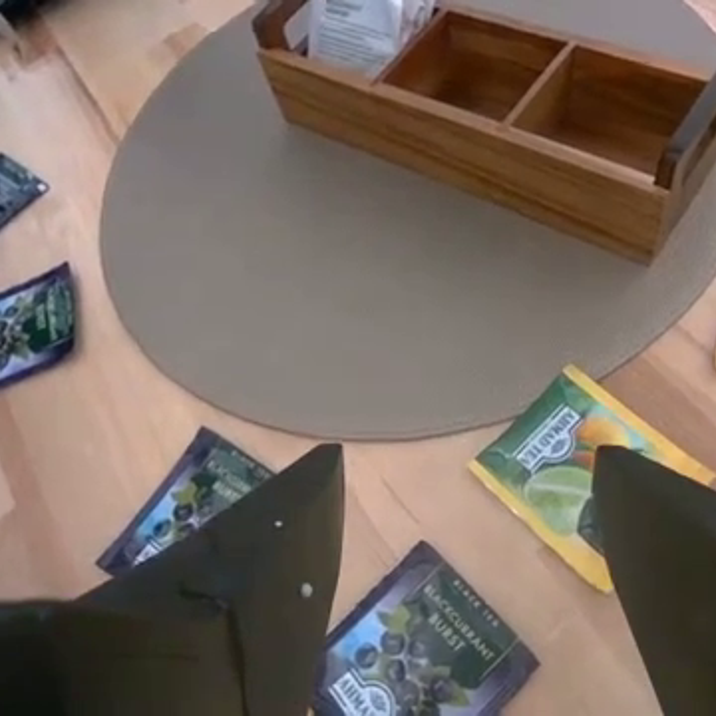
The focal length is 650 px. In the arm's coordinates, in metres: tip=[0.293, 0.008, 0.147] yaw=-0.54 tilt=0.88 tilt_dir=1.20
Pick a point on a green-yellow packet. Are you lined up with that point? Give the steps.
Green-yellow packet: pixel (534, 466)
Where the gripper would land if lowered straight down: (528, 609)
Gap right in the picture: about 0.007 m
Gap up in the picture: about 0.056 m
Picture right, in the arm's axes = (cos(yaw), sin(yaw)) = (cos(-0.54), sin(-0.54)) = (0.858, -0.514)
Picture up, in the arm's axes = (-sin(yaw), cos(yaw)) = (0.514, 0.858)
Move = gap right * picture right + gap up * picture up = 0.007 * (0.858, -0.514) + 0.056 * (0.514, 0.858) = (0.035, 0.044) m
New position = tip + move = (0.293, 0.008) + (0.035, 0.044) = (0.328, 0.052) m
Distance to move = sqrt(0.035^2 + 0.044^2) = 0.056 m
Lined up (within 0.02 m)? 0.056 >= 0.02, so no
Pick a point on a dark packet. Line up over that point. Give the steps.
Dark packet: pixel (16, 327)
Where the gripper would land if lowered straight down: (528, 609)
Gap right in the picture: about -0.269 m
Gap up in the picture: about 0.153 m
Picture right, in the arm's axes = (cos(yaw), sin(yaw)) = (cos(-0.54), sin(-0.54)) = (0.858, -0.514)
Picture up, in the arm's axes = (-sin(yaw), cos(yaw)) = (0.514, 0.858)
Move = gap right * picture right + gap up * picture up = -0.269 * (0.858, -0.514) + 0.153 * (0.514, 0.858) = (-0.152, 0.270) m
New position = tip + move = (0.293, 0.008) + (-0.152, 0.270) = (0.141, 0.278) m
Distance to move = sqrt((-0.152)^2 + 0.270^2) = 0.310 m
Lined up before moving (within 0.02 m)? 0.310 >= 0.02, so no
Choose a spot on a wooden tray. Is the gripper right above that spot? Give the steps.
Wooden tray: pixel (543, 118)
Where the gripper would land if lowered straight down: (528, 609)
Gap right in the picture: about 0.029 m
Gap up in the picture: about 0.230 m
Picture right, in the arm's axes = (cos(yaw), sin(yaw)) = (cos(-0.54), sin(-0.54)) = (0.858, -0.514)
Picture up, in the arm's axes = (-sin(yaw), cos(yaw)) = (0.514, 0.858)
Move = gap right * picture right + gap up * picture up = 0.029 * (0.858, -0.514) + 0.230 * (0.514, 0.858) = (0.143, 0.182) m
New position = tip + move = (0.293, 0.008) + (0.143, 0.182) = (0.436, 0.190) m
Distance to move = sqrt(0.143^2 + 0.182^2) = 0.231 m
Lined up (within 0.02 m)? 0.231 >= 0.02, so no
